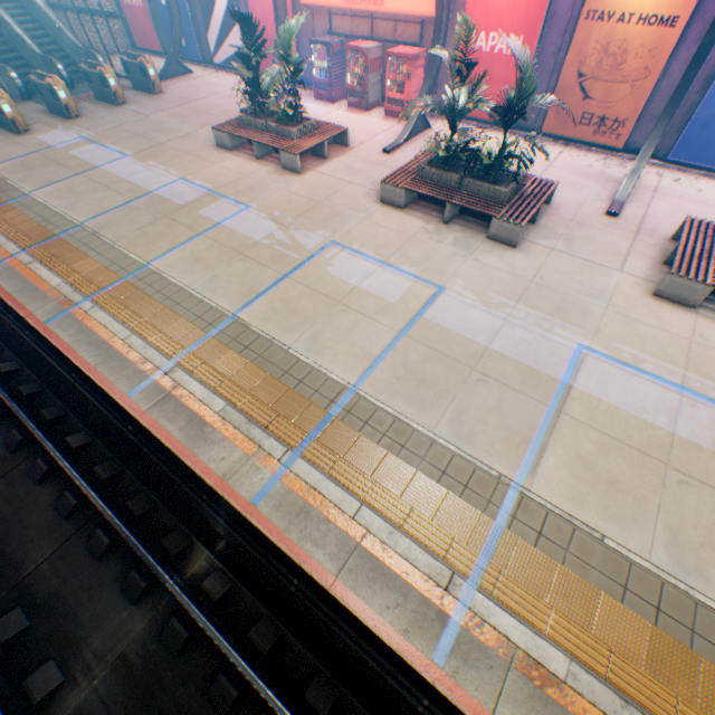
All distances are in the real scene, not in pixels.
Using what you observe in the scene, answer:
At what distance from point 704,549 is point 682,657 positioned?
4.43 feet

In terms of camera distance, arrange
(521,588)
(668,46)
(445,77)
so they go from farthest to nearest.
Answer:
(445,77) > (668,46) > (521,588)

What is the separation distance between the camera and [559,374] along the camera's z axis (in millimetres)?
6219

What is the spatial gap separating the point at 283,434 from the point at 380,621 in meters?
2.75

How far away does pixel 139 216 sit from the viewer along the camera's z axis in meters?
9.79

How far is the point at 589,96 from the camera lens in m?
11.2

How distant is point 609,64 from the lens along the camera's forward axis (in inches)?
415

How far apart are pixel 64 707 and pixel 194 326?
5.69 metres

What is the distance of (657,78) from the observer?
10.2 m

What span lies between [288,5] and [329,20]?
83.6 inches

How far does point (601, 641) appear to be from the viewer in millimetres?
3932

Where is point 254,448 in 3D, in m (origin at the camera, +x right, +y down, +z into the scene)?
(-1.58, 1.39, 5.45)

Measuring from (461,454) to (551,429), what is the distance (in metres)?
1.50

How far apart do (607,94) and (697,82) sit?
6.89ft

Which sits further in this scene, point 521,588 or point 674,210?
point 674,210

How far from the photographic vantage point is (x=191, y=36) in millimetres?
18969

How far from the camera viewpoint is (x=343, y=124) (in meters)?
14.1

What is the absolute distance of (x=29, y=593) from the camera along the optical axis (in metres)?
5.33

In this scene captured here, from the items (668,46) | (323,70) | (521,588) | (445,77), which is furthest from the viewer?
(323,70)

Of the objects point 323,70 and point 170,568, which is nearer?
point 170,568

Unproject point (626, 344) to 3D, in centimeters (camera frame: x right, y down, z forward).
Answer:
(499, -24, 664)

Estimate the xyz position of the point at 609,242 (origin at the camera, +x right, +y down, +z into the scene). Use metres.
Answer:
(6.15, -2.80, 8.73)

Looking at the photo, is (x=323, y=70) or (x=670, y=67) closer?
(x=670, y=67)
